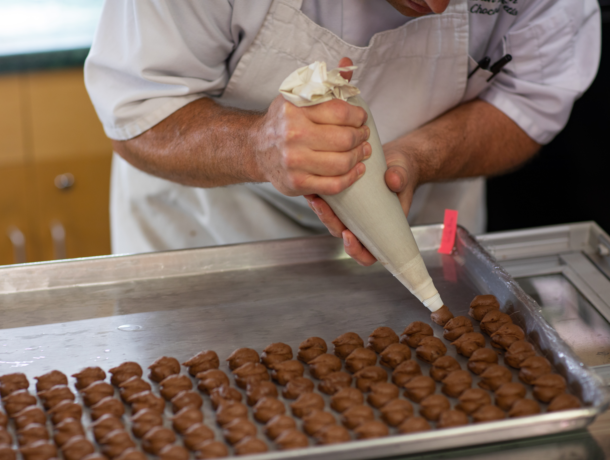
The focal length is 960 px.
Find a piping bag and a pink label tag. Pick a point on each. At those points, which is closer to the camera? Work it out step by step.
Piping bag: at (369, 189), depth: about 89.8 cm
Pink label tag: at (449, 231), depth: about 107.0 cm
Compare the depths: 89.8 < 107.0
Closer: piping bag
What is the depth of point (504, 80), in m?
1.177
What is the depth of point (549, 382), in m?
0.819
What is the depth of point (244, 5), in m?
1.002
